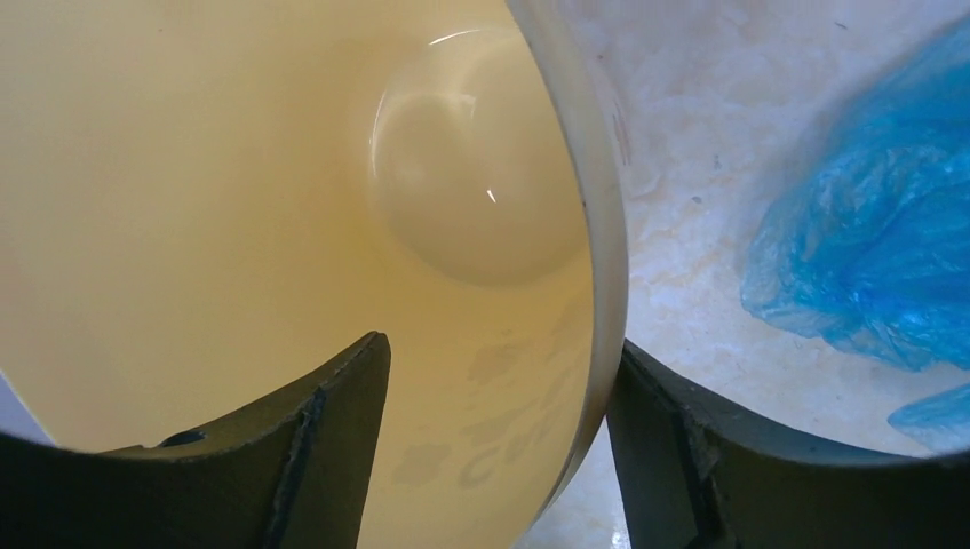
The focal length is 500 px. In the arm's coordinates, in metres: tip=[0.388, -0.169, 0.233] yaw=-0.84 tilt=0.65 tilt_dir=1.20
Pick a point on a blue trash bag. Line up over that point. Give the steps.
Blue trash bag: at (857, 269)
Spot straight below the gripper: (593, 215)
Offset right in the image ≈ 0.141 m
Offset up in the image ≈ -0.006 m
Image right, in the arm's axes = (cos(yaw), sin(yaw)) = (cos(-0.84), sin(-0.84)) = (0.667, -0.745)
Image up, in the arm's axes = (-sin(yaw), cos(yaw)) = (0.745, 0.667)
Move = offset right · image right + offset up · image up = 0.141 · (0.667, -0.745) + (-0.006) · (0.745, 0.667) = (0.090, -0.109) m
Target = tip + move = (0.388, -0.169) + (0.090, -0.109) = (0.478, -0.278) m
Length of the move = √(0.090² + (-0.109)²) = 0.141 m
Lined up to begin with (within 0.02 m)? 0.141 ≥ 0.02, so no
